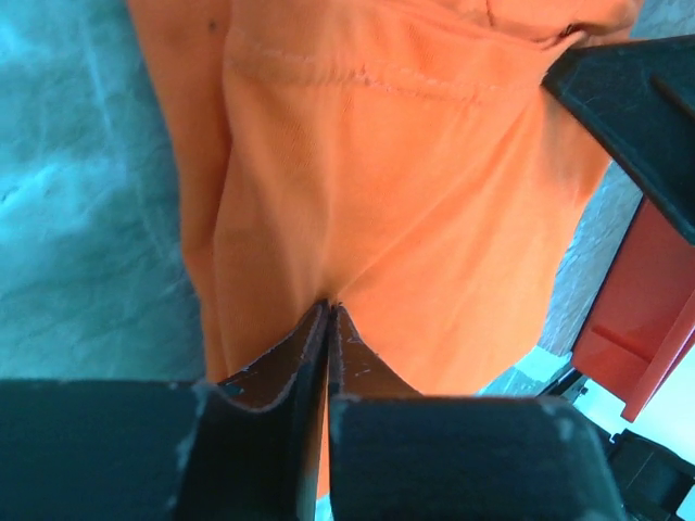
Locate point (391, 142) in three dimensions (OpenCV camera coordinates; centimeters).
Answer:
(1.4, -3.7, 13.0)

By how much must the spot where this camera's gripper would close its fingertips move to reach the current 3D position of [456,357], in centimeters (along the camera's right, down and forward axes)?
(6.3, 3.1, 7.0)

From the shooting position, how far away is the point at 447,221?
0.538 ft

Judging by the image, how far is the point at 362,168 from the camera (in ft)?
0.420

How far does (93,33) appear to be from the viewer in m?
0.079

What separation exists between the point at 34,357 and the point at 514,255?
0.193 meters

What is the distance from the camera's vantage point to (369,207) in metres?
0.137

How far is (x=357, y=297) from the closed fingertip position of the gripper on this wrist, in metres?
0.013

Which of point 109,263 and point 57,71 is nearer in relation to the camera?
point 57,71

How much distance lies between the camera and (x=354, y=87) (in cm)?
11.2

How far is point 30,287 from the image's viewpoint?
0.303 ft

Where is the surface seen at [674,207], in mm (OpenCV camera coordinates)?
(104, -18, 133)

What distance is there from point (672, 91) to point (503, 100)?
0.050 meters

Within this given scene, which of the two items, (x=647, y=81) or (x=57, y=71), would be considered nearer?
(x=57, y=71)

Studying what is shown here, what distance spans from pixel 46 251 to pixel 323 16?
3.15 inches

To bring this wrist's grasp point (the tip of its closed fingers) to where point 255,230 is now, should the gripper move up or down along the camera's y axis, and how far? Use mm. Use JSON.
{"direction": "up", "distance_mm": 26}

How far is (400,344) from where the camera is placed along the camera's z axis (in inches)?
7.14

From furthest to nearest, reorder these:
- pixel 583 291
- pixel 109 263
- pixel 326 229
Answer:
pixel 583 291 → pixel 326 229 → pixel 109 263

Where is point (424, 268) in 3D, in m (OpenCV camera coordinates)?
(0.031, 0.002, 0.169)

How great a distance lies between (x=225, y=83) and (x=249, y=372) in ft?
0.208

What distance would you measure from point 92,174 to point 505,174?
0.146m

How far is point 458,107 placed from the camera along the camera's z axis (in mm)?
136

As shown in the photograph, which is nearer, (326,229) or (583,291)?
(326,229)

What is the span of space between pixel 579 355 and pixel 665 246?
147mm

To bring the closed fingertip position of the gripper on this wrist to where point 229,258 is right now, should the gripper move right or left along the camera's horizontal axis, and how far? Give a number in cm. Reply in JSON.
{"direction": "left", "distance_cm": 2.5}

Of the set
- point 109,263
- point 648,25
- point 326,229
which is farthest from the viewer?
point 648,25

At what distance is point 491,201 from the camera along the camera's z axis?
0.575 ft
